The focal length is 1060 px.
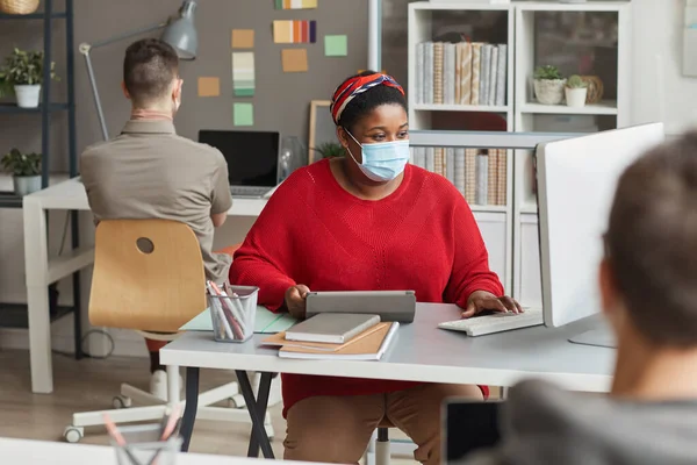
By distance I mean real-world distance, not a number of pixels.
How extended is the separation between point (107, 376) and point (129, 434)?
306cm

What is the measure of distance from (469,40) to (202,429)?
1696 mm

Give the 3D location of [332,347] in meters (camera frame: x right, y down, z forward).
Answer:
(-0.03, 0.21, 1.92)

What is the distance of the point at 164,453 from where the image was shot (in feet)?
3.83

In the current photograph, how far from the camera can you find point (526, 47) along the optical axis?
3844 mm

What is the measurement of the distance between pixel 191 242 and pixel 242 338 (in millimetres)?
1033

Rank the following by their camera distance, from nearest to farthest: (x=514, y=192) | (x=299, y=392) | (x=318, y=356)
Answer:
1. (x=318, y=356)
2. (x=299, y=392)
3. (x=514, y=192)

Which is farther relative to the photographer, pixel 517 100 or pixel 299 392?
pixel 517 100

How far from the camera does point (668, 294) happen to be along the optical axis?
0.78 m

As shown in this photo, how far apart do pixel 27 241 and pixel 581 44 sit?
2149 mm

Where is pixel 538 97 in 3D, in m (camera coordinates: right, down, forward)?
(0.69, -0.49, 3.85)

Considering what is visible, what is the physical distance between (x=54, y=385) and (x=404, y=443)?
1.57 m

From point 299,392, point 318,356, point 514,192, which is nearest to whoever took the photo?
point 318,356

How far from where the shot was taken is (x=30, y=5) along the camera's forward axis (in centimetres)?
422

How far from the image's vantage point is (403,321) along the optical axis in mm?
2135

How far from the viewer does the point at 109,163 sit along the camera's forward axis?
3217 mm

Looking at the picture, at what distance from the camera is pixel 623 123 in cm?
372

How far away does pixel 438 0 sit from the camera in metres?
3.88

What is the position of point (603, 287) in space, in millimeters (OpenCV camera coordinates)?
(204, 44, 845)

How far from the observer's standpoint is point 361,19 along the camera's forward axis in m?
4.23

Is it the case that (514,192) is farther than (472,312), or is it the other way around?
(514,192)

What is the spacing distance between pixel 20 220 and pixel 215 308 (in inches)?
106

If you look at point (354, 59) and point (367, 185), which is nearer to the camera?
point (367, 185)
